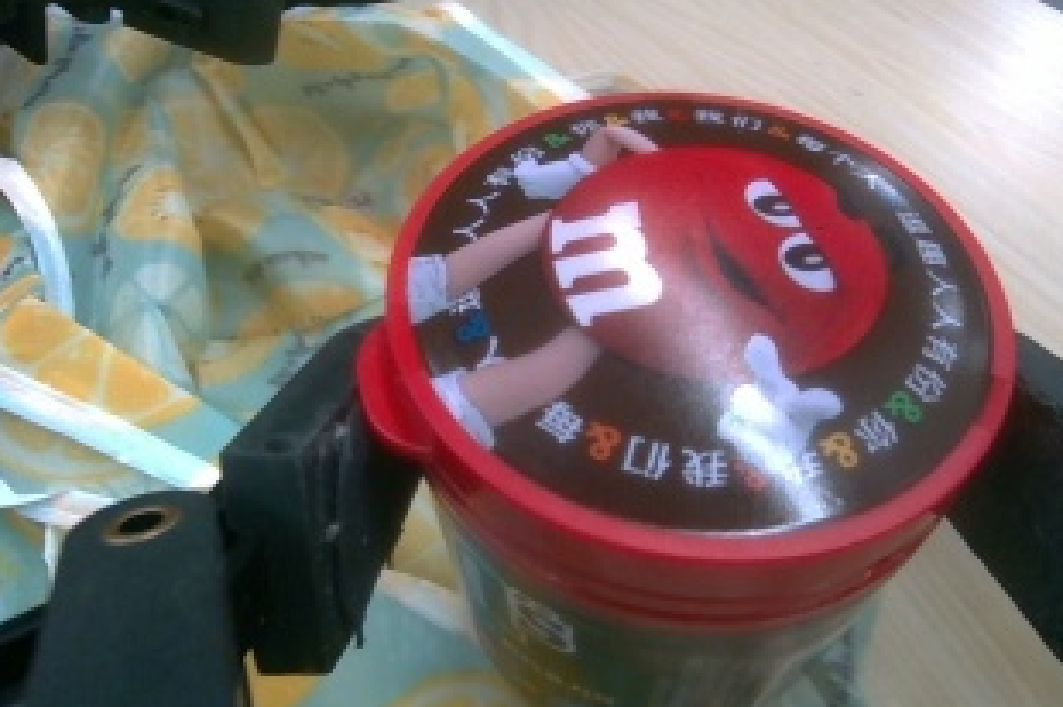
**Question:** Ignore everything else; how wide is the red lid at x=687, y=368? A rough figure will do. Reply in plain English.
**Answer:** The red lid at x=687, y=368 is approximately 6 centimetres in width.

